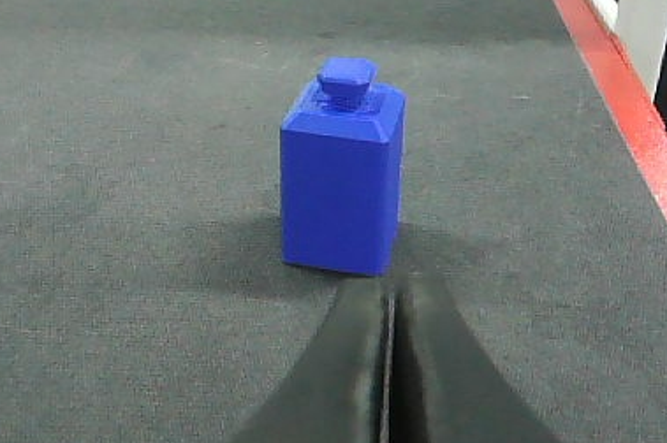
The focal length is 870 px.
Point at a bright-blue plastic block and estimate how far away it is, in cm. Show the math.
Position in the image: (342, 130)
Endpoints: (335, 270), (345, 59)
Span in the image = sqrt((345 - 335)**2 + (270 - 59)**2) = 211 px
True span ~ 9.1 cm
Distance = focal length * true span / span in the image = 870 * 9.1 / 211 = 37.5 cm
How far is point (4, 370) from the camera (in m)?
0.320
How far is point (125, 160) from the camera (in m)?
0.454
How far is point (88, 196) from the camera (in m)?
0.424
